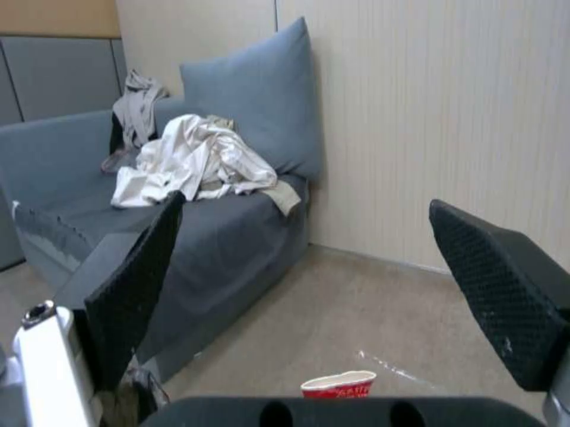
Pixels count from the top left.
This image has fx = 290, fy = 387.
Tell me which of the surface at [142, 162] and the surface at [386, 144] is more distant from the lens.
the surface at [142, 162]
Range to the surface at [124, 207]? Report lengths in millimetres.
979 mm
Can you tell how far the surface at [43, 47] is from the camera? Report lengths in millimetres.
1513 mm
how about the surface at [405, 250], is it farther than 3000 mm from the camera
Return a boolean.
false
